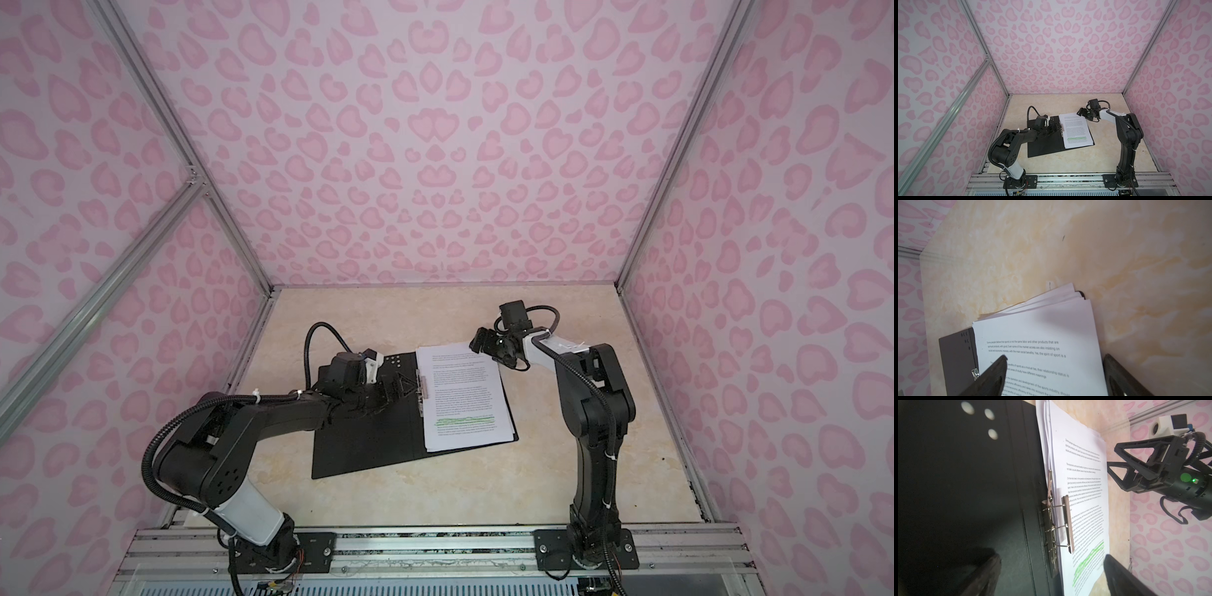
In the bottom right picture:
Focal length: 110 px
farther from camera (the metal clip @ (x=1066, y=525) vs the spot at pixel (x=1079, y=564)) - the spot at pixel (x=1079, y=564)
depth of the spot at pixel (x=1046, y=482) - 13.5 cm
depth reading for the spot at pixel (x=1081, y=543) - 19.6 cm
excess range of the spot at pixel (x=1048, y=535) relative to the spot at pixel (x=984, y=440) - 4.9 cm
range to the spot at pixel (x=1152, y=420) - 55.4 cm
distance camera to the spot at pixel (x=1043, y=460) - 13.1 cm
